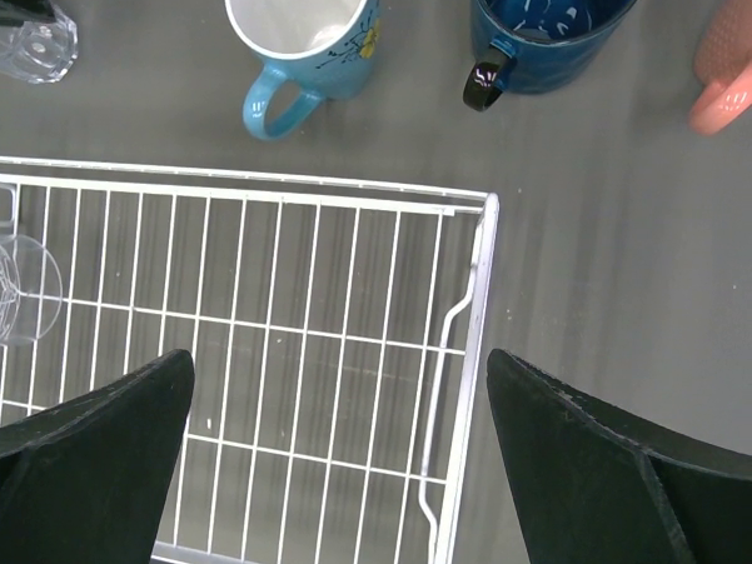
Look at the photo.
**If this image were shown on a transparent display and viewed from its front, is the salmon-pink mug at (722, 64) to the left or right of the dark blue mug at (539, 56)?
a) right
b) left**
a)

**In a swap of the dark blue mug at (539, 56) and the salmon-pink mug at (722, 64), is the salmon-pink mug at (722, 64)'s trip across the image toward the right or left?
a) right
b) left**
b)

